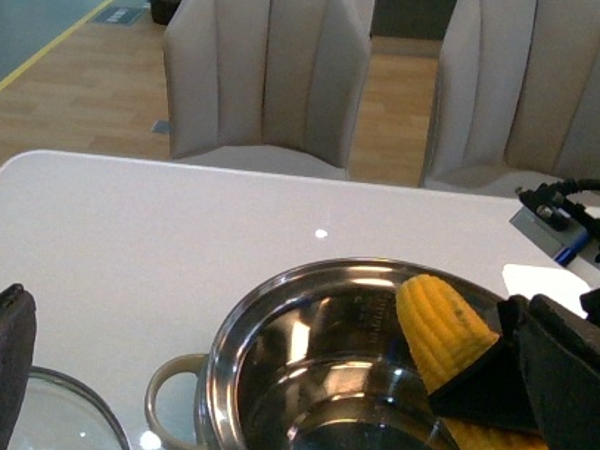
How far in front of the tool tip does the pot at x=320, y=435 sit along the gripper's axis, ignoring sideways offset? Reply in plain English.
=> Only counting the approach direction, the pot at x=320, y=435 is forward of the fingertip plane by 19.5 centimeters.
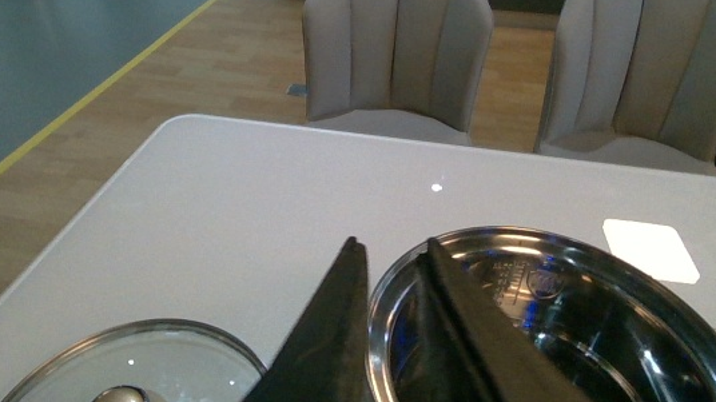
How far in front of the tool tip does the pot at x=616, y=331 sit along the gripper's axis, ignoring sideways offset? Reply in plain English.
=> Only counting the approach direction, the pot at x=616, y=331 is forward of the fingertip plane by 18.7 centimeters.
